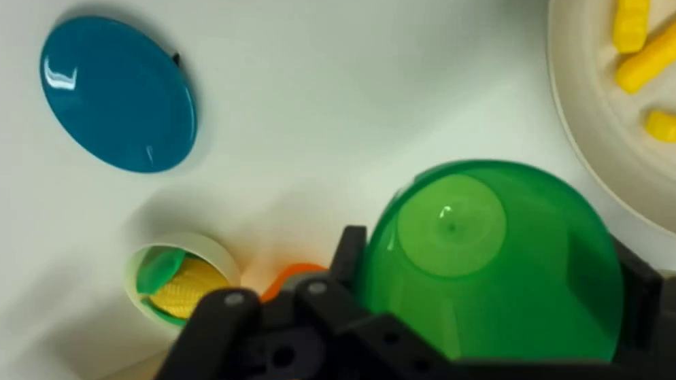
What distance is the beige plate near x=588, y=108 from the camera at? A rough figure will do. I'd say 24 cm.
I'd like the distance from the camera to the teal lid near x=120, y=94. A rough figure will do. Its depth is about 31 cm.
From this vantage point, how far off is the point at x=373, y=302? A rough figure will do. Around 14 cm.
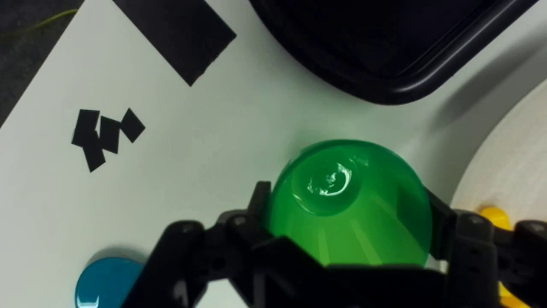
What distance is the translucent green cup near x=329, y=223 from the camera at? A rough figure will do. I'd say 17 cm.
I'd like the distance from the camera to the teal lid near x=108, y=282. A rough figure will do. Its depth is about 27 cm.
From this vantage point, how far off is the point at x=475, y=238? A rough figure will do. Around 10 cm.
